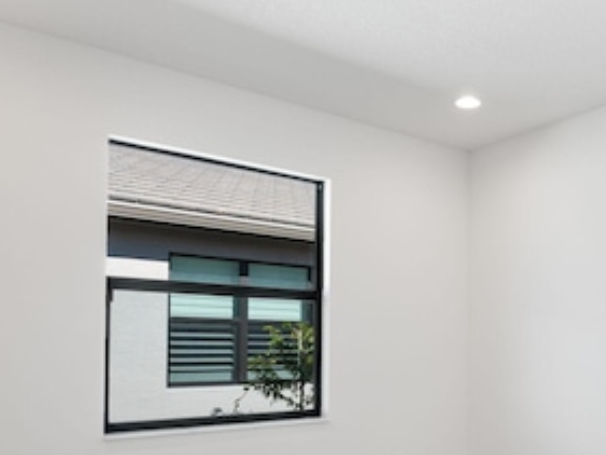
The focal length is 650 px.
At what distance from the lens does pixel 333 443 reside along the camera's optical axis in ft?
13.4

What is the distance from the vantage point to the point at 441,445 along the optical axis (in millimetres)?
4469

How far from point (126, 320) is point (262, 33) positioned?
12.0 ft

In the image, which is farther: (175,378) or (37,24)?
(175,378)

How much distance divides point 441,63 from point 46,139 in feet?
6.48

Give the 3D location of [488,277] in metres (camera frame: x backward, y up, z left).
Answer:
(-4.62, -0.36, -1.36)

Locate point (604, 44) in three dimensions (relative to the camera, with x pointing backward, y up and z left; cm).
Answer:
(-314, 89, -147)

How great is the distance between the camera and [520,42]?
322 cm

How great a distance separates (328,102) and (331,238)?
0.82 meters

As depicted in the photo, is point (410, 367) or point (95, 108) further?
point (410, 367)

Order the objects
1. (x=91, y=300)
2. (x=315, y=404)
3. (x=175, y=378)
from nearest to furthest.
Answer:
(x=91, y=300)
(x=315, y=404)
(x=175, y=378)

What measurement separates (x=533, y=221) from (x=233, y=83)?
2048 mm

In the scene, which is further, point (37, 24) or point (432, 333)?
point (432, 333)

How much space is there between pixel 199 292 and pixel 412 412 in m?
1.66

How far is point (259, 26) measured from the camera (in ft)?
11.0

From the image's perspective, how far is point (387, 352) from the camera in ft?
14.3

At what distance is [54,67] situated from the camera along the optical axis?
368cm

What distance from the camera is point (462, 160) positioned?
497 centimetres

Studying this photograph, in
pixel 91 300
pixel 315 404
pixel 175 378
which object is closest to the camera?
pixel 91 300

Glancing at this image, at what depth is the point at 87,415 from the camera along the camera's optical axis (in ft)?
11.3

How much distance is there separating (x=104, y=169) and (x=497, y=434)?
9.67 feet

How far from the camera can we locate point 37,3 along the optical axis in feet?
11.1

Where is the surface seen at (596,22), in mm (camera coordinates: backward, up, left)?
(-2950, 925, -1338)
